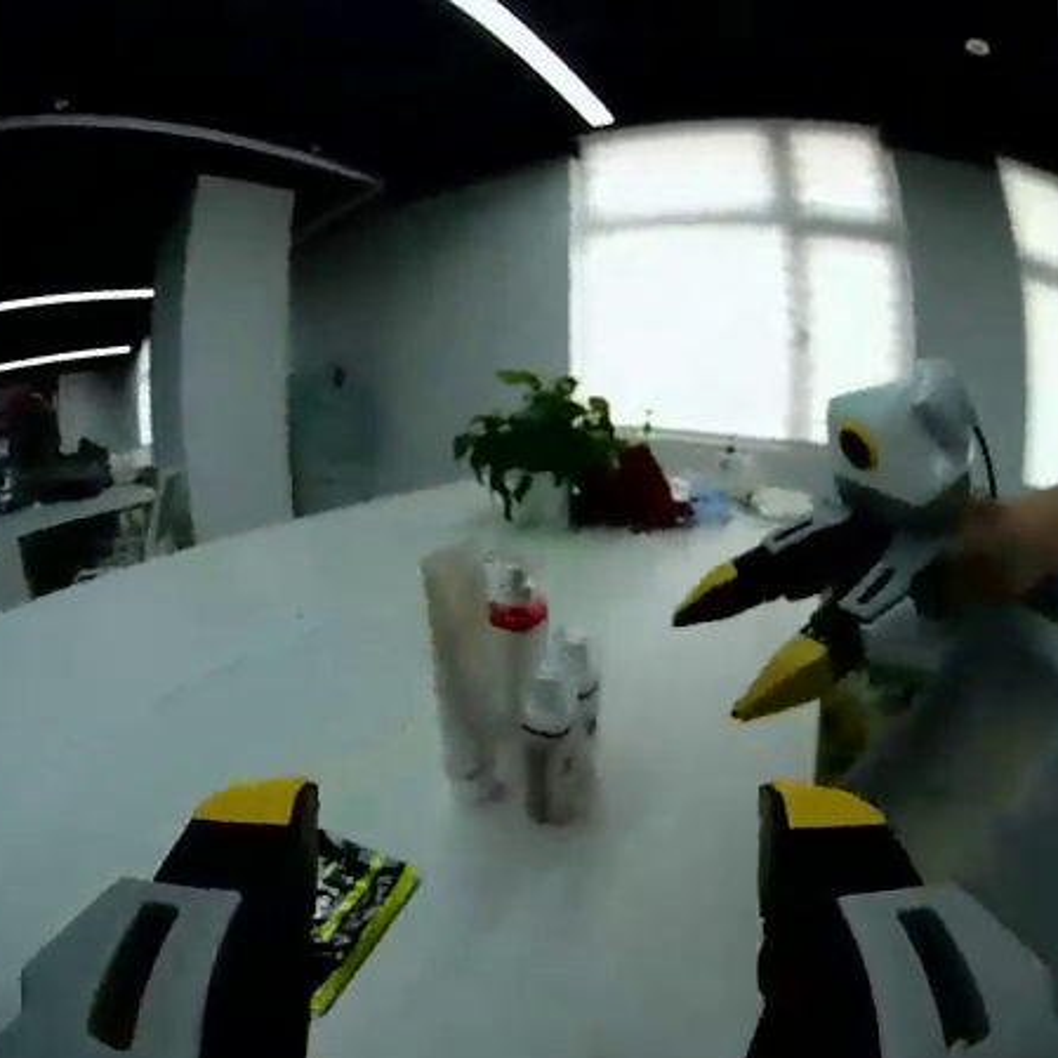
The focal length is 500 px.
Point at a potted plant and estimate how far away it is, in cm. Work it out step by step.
Location: (533, 453)
Edges: (491, 492), (576, 400)
Size in pixels = √((576 - 491)² + (492 - 400)²) = 125 px
Real size ≈ 27.9 cm
Distance from the camera = focal length · real size / size in pixels = 500 · 27.9 / 125 = 111.6 cm
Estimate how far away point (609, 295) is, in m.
2.387
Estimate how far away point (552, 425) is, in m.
1.029
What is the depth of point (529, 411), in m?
1.051
